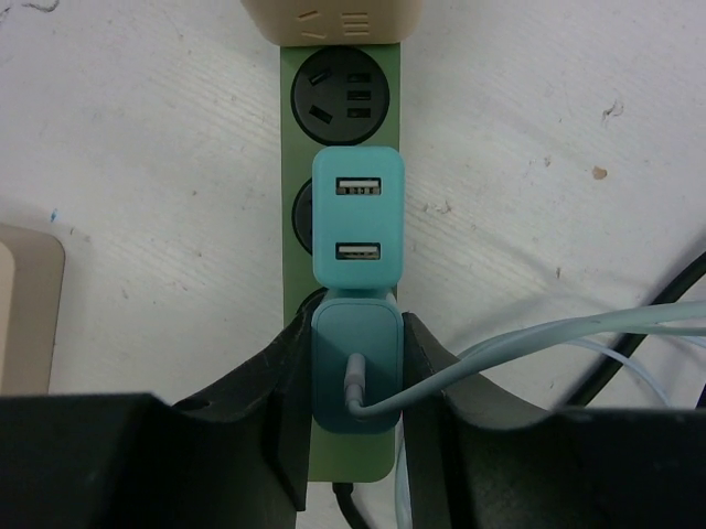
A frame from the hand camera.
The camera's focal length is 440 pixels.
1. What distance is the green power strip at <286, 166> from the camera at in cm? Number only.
16.5
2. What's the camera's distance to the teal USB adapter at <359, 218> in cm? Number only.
12.0
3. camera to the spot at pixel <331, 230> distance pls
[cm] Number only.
12.1
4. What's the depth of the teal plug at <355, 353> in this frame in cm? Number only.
12.8
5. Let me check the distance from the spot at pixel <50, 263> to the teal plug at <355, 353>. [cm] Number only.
15.1
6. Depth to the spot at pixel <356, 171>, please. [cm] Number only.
11.9
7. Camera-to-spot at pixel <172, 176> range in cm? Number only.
19.2
